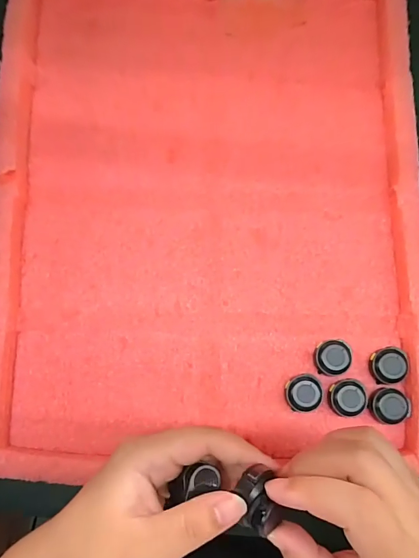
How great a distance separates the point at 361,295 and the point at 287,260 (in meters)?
0.07

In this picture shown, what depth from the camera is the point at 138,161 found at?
350mm

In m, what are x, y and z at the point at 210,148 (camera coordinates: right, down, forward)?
(0.001, -0.114, 0.353)

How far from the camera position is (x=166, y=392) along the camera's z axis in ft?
0.97

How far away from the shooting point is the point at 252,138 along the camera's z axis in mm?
357

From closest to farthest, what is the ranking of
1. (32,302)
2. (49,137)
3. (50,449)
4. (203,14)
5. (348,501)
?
1. (348,501)
2. (50,449)
3. (32,302)
4. (49,137)
5. (203,14)

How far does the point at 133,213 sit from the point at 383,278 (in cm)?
22.6

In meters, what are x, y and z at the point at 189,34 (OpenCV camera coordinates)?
(-0.018, -0.223, 0.383)

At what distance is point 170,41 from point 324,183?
196 millimetres

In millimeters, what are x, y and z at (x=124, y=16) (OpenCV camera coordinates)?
(-79, -240, 387)

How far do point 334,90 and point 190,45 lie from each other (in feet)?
0.46

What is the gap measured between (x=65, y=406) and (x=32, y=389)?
3.1cm

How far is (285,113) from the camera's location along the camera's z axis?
0.36 metres

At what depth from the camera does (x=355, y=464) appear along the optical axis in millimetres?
164

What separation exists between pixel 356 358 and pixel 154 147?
0.842 ft

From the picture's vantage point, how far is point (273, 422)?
11.51 inches

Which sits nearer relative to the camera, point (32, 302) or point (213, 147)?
point (32, 302)

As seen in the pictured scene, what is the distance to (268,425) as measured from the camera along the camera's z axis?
29.2 cm

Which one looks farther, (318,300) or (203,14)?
(203,14)

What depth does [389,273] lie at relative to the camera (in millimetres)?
328

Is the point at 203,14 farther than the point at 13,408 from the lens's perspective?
Yes

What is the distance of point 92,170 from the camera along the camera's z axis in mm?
346

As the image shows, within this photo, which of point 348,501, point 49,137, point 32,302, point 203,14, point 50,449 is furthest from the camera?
point 203,14
